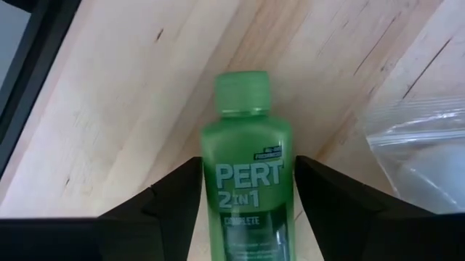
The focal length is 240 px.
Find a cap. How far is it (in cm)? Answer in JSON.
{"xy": [243, 95], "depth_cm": 9.0}
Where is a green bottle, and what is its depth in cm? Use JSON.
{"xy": [248, 140], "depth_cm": 8.7}
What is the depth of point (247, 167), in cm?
8.7
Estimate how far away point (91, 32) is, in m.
0.114
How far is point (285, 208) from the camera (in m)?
0.092
